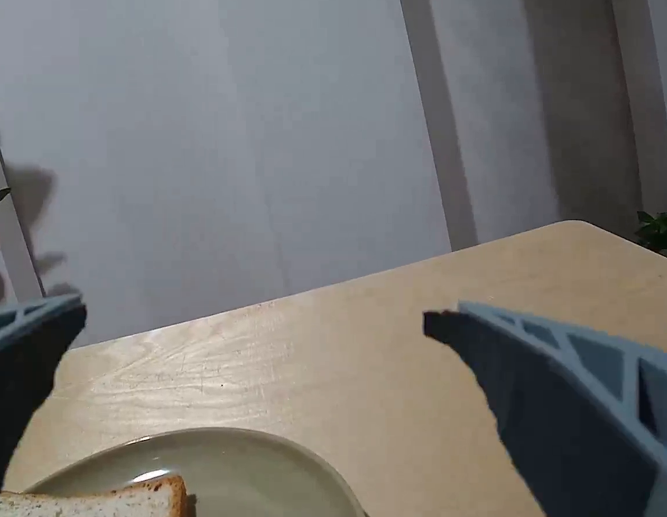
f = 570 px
Find the depth of the spot at <171, 220>. (in meters) Leave out the unit. Answer: 1.8
I need the actual distance from the spot at <620, 58> to the spot at <171, 220>, not the on-screen one. (in meters) Leave out the unit. Answer: 1.6
Tell me the distance between the camera and the spot at <521, 226>. (in meters) Leave out the unit. Answer: 2.0
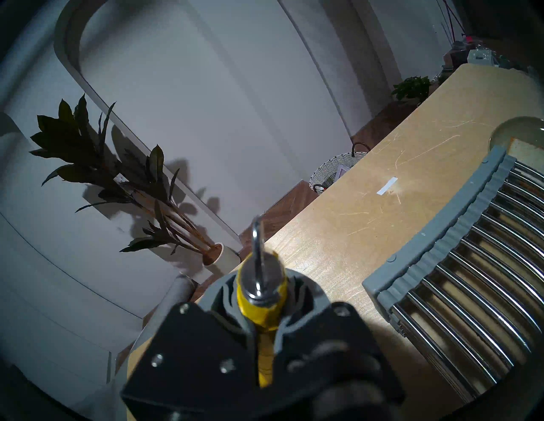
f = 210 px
Find the depth of the spot at <325, 110>. (in meters) Leave out the unit. Answer: 1.5
I need the actual distance from the knife seen at <263, 297> to the spot at <228, 207>, not the on-screen one. (in meters) Leave out the unit. Answer: 1.7
Tell me the distance between the camera and the spot at <228, 207>. (in meters) Leave out the unit. Answer: 1.8
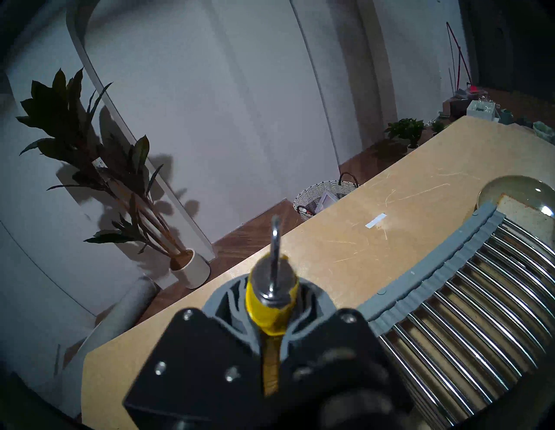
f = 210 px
Find the depth of the woven basket seen at <324, 194>. (in meters) Leave out the unit. Answer: 1.3
I need the actual distance from the spot at <94, 67> to the woven basket seen at <324, 194>, not the on-screen one. (in meters) Leave out the unit. Answer: 1.6
Tell me the distance between the camera and the spot at <192, 306>. (in meters) Leave out the unit. Answer: 0.4
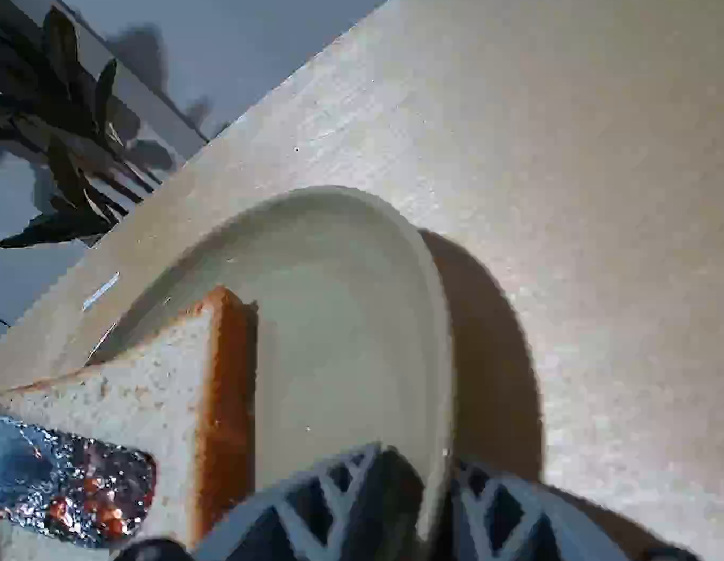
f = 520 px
Find the depth of the spot at <33, 182>. (in meters) Leave out the unit. Answer: 1.6
I need the actual distance from the spot at <681, 71> to the spot at <52, 250>, not the on-screen one. (in meters) Leave out the unit. Answer: 2.2
Tell me the distance between the camera and the spot at <547, 64>. (in meters) Leave out the unit. Answer: 0.2
